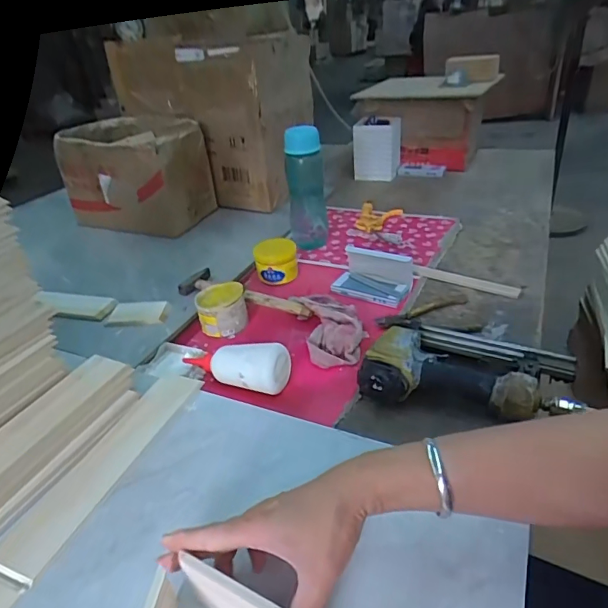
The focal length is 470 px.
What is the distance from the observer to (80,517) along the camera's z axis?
0.468 meters

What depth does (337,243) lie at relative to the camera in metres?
1.002

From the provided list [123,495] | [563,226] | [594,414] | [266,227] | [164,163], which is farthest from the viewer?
[563,226]

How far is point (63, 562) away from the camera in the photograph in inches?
16.93

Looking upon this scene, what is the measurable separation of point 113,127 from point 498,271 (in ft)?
3.327

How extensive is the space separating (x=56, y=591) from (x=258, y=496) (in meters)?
0.190

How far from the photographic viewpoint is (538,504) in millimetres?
337

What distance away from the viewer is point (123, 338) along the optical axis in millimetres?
748

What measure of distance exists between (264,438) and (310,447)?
0.180ft

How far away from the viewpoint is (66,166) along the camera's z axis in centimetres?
109.1

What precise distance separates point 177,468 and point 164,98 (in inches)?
39.17

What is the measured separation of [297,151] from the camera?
909 millimetres

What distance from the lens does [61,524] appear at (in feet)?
1.510

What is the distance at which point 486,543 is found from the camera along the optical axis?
397mm

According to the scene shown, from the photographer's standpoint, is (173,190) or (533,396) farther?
(173,190)

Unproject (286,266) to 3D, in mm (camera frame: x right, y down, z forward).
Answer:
(-32, -69, 858)

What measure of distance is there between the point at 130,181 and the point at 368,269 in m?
0.584

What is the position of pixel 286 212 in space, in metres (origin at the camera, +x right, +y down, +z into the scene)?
(-0.043, -0.221, 1.136)

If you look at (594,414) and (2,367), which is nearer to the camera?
(594,414)

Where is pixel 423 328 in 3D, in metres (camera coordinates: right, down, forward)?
(0.168, 0.034, 0.660)

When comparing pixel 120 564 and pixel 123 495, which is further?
pixel 123 495

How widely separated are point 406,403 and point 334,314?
192mm

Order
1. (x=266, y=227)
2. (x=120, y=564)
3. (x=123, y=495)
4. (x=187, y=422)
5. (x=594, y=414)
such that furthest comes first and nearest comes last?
(x=266, y=227) > (x=187, y=422) > (x=123, y=495) > (x=120, y=564) > (x=594, y=414)
